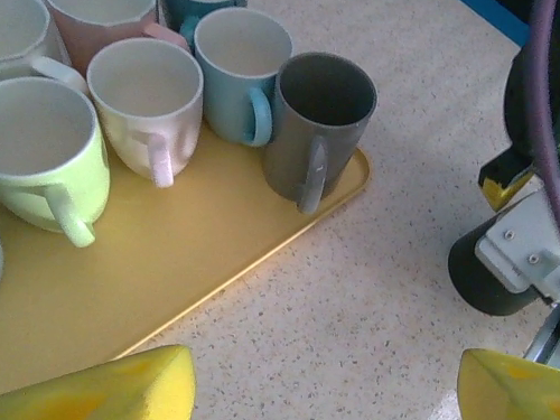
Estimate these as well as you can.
> Suppose the picture is rotated 270 degrees clockwise. Is the yellow tray located at <68, 309> then in the top or bottom half?
bottom
> Pulling the yellow tray located at <68, 309> toward the side edge of the photo it's closest to: right or left?
left
